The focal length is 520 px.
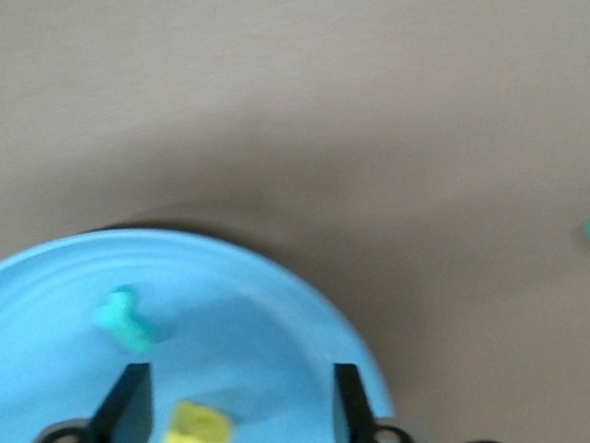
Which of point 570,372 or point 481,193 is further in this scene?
point 570,372

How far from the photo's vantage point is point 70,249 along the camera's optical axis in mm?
188

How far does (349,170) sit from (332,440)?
0.114 m

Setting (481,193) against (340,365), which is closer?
(340,365)

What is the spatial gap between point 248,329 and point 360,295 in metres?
0.049

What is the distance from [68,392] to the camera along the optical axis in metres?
0.210

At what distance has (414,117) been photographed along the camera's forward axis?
212 mm

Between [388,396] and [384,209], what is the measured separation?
84 mm

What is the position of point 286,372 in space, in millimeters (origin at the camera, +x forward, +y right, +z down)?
(219, -4, 62)

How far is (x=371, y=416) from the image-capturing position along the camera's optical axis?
0.129 metres

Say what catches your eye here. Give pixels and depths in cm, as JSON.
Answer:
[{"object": "blue plate", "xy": [0, 322], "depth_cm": 19.8}]

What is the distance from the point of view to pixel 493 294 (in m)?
0.232

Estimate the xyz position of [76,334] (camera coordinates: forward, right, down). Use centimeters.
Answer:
(20.6, -8.7, 4.5)

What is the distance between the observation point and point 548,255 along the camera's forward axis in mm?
231

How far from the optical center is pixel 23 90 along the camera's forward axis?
0.625 ft

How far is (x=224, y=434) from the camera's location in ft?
0.706

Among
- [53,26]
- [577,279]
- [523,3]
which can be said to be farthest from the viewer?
[577,279]

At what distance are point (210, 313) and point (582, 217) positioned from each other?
16.4 cm
